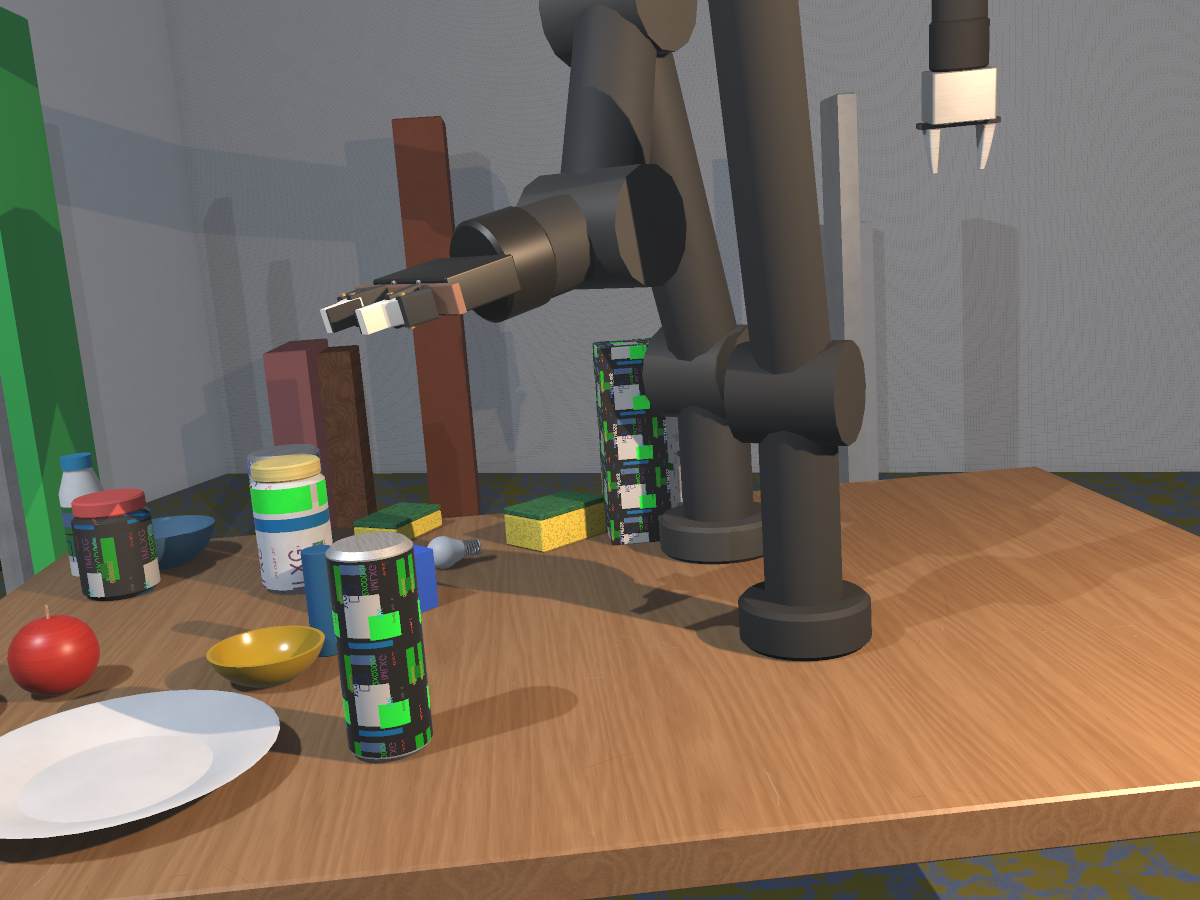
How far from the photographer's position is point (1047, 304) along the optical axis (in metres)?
3.929

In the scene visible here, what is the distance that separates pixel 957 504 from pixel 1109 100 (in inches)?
122.15

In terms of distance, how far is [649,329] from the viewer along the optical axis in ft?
14.380

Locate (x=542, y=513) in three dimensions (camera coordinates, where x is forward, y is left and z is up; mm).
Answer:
(1129, 57, -63)

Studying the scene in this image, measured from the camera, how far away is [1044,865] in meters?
1.650

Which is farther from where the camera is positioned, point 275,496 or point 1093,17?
point 1093,17

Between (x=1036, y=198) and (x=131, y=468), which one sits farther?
(x=131, y=468)

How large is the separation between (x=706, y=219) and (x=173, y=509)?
12.841 ft

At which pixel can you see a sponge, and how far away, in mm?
(554, 520), 1136 mm

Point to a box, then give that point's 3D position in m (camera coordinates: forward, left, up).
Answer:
[629, 444], at (1.122, -0.029, 0.005)

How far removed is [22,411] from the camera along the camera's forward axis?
6.504 ft

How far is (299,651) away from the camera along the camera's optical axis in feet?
2.864

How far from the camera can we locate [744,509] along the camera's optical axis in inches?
42.18

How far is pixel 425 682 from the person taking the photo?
0.707 m

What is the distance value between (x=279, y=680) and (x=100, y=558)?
1.120 ft

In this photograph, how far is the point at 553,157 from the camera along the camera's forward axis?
436.3cm

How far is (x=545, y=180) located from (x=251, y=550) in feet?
1.936

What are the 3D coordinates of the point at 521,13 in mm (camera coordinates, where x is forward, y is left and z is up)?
(4288, 297, 1650)

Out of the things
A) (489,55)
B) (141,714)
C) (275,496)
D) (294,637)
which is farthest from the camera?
(489,55)
